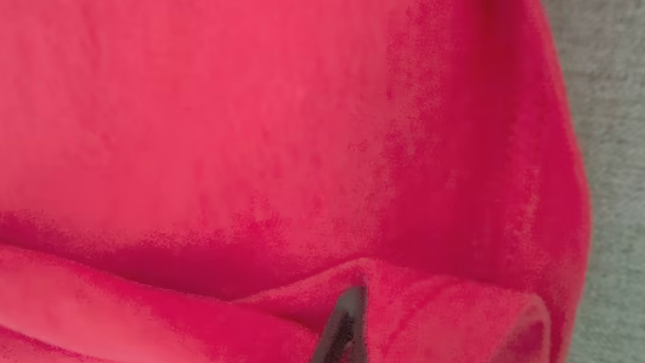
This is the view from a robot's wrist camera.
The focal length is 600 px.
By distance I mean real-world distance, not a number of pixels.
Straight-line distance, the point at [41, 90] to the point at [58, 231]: 0.033 m.
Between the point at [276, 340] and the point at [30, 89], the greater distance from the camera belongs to the point at [30, 89].
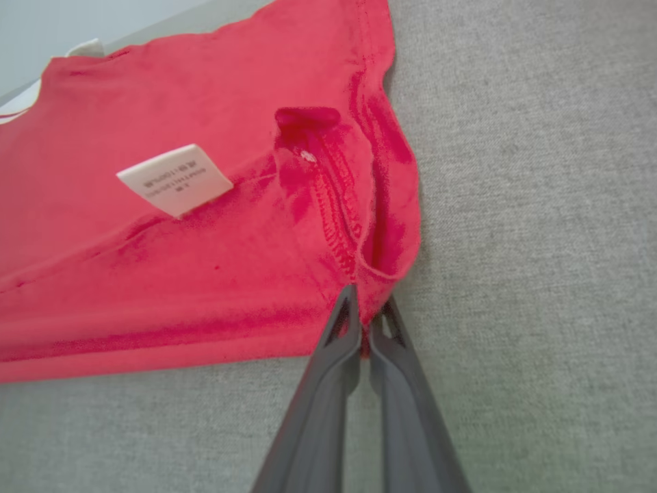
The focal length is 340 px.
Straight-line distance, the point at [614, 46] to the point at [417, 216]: 0.114 m.
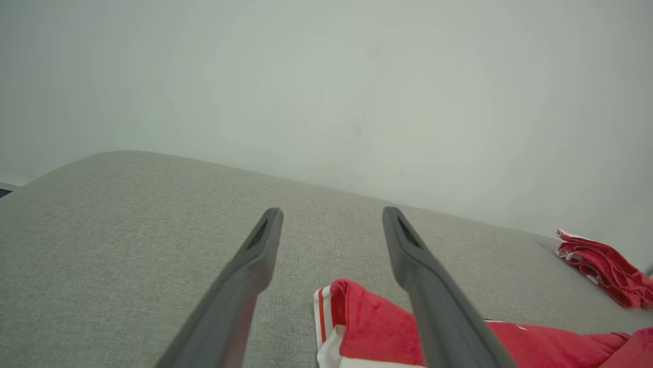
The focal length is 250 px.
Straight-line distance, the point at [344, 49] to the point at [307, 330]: 0.509 m.
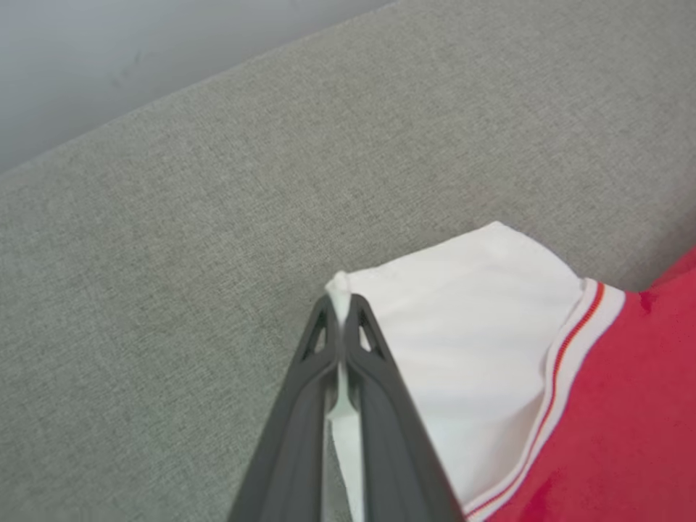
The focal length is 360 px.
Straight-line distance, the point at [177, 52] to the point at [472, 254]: 0.295 m.
